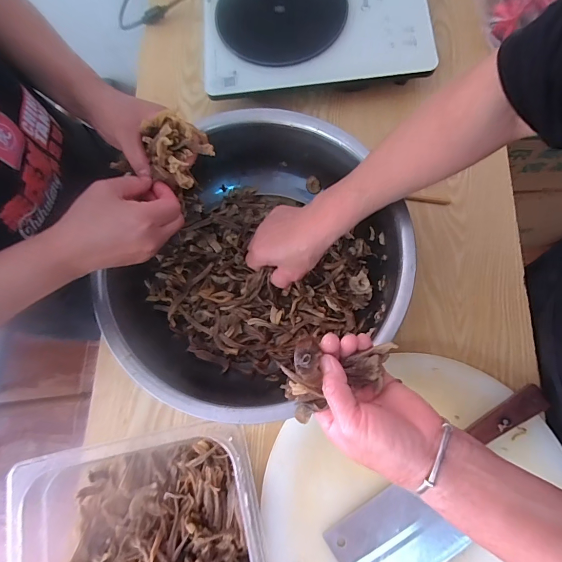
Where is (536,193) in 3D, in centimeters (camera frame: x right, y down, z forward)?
(66.7, -22.7, 91.3)

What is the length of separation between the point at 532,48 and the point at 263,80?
0.371m

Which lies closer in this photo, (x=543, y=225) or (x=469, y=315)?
(x=469, y=315)

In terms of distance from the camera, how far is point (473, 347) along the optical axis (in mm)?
470

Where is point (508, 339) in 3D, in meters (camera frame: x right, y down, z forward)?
(0.305, 0.079, 0.470)

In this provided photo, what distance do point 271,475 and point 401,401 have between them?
215 mm

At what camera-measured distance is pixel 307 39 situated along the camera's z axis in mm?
542

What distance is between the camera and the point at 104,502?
433mm

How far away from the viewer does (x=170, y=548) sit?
15.55 inches

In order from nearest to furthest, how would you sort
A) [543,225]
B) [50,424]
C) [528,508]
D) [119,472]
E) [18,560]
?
1. [528,508]
2. [18,560]
3. [119,472]
4. [543,225]
5. [50,424]

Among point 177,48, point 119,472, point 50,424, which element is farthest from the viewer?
point 50,424

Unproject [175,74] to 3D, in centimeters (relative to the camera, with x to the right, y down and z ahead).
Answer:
(-18.1, -35.5, 60.2)

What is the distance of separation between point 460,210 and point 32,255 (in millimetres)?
522

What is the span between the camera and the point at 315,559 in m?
0.406

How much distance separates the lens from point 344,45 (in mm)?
530

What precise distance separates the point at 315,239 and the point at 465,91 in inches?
7.33

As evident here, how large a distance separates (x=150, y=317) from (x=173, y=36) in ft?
1.645

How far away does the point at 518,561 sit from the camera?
23.9 centimetres

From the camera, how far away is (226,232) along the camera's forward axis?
0.519 m

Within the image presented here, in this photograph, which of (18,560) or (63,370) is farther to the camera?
(63,370)

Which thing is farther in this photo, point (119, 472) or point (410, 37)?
point (410, 37)

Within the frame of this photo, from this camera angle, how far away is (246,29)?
0.547m

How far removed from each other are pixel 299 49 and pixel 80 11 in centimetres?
62.3
